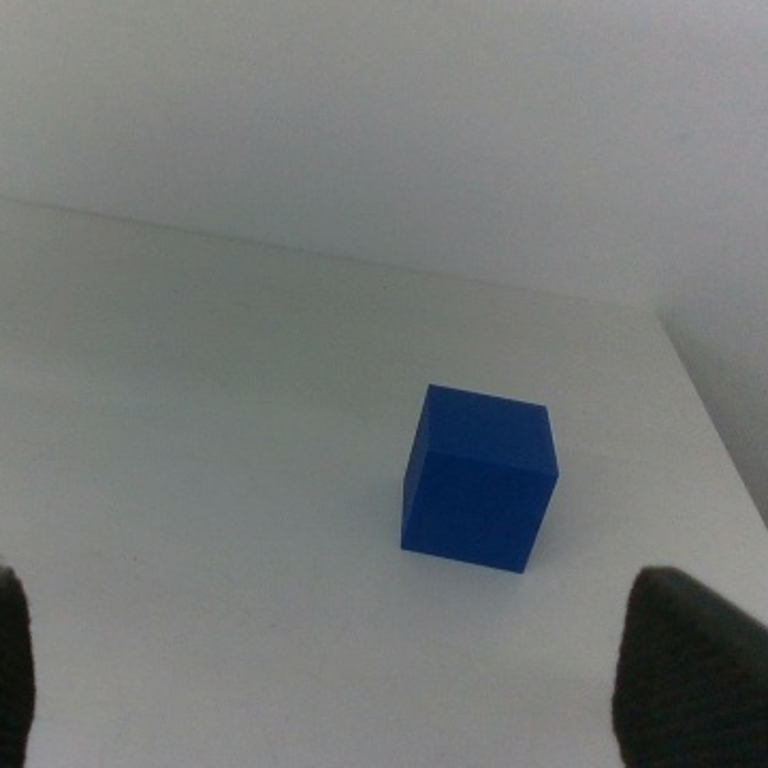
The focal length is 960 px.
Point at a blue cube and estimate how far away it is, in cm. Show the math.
Location: (481, 476)
Endpoints: (464, 559), (497, 398)
Span in pixels = √((497 − 464)² + (559 − 398)²) = 164 px
Real span ≈ 6.6 cm
Depth = focal length × real span / span in pixels = 960 × 6.6 / 164 = 38.6 cm
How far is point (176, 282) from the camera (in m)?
0.565
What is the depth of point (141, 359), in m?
0.484
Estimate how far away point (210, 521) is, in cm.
38.4
